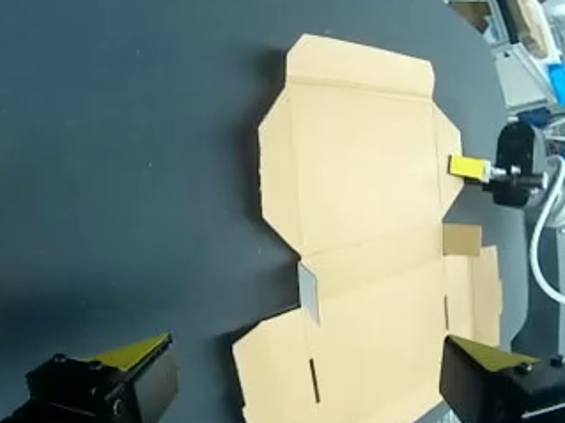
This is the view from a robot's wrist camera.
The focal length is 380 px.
Q: Depth estimate for pixel (216, 20), please. Answer in centimetres. Format: JSON
A: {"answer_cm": 28.0}
Q: Please tell me the depth of pixel (301, 222) as seen from the camera. Answer in centimetres. Format: JSON
A: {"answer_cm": 30.7}
Q: What depth does the camera see pixel (555, 330) at? Answer in centimetres. Format: JSON
A: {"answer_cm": 98.7}
Q: Tell me the distance from the camera to pixel (204, 69). Answer in centimetres. Format: JSON
A: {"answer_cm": 26.9}
Q: Report the depth value at pixel (530, 46). Answer in centimetres. Format: JSON
A: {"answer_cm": 114.3}
Q: Give the depth of pixel (241, 225) relative to the camera. Answer in centimetres. Format: JSON
A: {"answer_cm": 27.7}
Q: Could you tell me how far apart pixel (204, 69) and pixel (241, 225) really are? Answer in centimetres. Format: JSON
A: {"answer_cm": 12.4}
Q: Please compute the straight-line distance between pixel (555, 330) and pixel (216, 20). Answer in centimetres. Format: JSON
A: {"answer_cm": 134.5}
